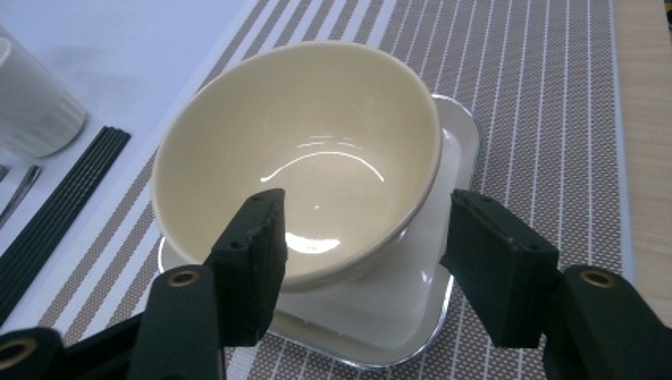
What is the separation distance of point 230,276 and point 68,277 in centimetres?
20.4

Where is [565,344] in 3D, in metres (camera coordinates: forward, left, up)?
(0.064, -0.043, -0.029)

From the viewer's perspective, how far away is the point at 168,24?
345mm

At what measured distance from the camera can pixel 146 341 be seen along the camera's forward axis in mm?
53

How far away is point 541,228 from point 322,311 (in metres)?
0.12

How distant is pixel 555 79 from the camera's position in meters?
0.22

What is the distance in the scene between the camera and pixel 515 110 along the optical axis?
0.699 ft

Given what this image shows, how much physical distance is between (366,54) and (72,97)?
257 millimetres

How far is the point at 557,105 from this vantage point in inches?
8.28

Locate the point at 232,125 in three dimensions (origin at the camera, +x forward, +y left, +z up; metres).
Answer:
(0.180, 0.054, 0.034)

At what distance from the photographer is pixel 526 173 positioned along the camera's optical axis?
0.629ft

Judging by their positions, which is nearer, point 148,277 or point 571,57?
point 148,277

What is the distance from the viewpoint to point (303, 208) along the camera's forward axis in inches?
7.49

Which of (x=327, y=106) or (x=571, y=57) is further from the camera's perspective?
(x=571, y=57)

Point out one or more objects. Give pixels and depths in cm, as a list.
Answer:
- small white square tray [455, 149]: 20.5 cm
- cream bowl [317, 149]: 20.1 cm

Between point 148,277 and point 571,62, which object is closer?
point 148,277

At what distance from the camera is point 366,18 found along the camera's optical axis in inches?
11.30

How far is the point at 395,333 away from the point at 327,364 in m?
0.04
